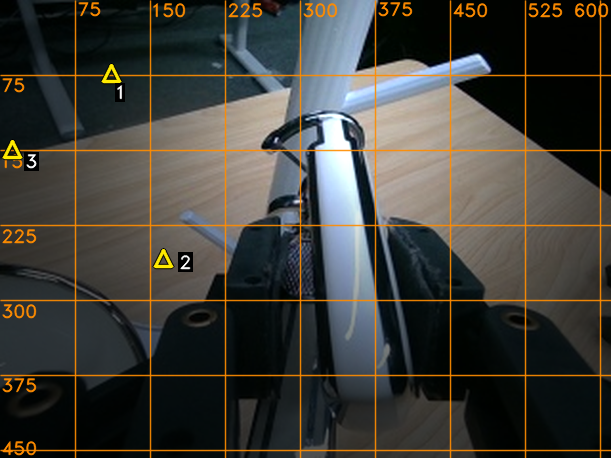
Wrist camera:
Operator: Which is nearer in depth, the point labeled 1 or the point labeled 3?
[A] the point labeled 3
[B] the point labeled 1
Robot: A
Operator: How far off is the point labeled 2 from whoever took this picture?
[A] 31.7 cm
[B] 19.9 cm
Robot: A
